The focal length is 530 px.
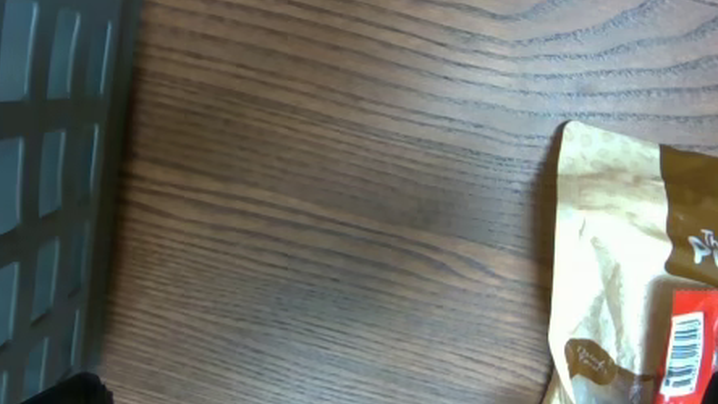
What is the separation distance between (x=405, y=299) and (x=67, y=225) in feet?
0.47

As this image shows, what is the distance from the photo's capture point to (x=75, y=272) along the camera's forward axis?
22.1cm

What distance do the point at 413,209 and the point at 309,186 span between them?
0.158 feet

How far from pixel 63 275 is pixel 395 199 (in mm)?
138

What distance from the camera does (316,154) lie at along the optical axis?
23.8 centimetres

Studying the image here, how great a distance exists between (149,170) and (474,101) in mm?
150

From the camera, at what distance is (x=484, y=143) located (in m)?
0.23

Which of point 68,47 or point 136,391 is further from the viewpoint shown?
point 136,391

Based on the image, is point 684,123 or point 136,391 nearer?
point 684,123

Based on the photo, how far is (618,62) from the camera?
0.22 m

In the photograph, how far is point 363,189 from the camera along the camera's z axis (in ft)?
0.79

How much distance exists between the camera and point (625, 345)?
20.7 centimetres

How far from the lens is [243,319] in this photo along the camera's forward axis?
0.841 ft

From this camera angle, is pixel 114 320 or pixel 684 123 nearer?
pixel 684 123

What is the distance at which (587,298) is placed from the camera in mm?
215

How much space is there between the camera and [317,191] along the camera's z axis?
0.24m

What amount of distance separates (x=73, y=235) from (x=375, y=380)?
0.486 feet

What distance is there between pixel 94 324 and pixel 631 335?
240 mm

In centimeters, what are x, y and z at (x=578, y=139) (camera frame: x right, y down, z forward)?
(9.5, -2.7, 22.3)

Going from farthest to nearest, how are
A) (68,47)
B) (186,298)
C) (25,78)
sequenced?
(186,298) → (68,47) → (25,78)

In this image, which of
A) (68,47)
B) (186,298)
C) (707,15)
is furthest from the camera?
(186,298)

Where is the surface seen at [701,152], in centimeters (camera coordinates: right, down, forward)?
(15.1, -2.2, 22.2)

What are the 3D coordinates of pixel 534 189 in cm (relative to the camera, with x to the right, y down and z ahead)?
(7.9, -0.5, 23.2)
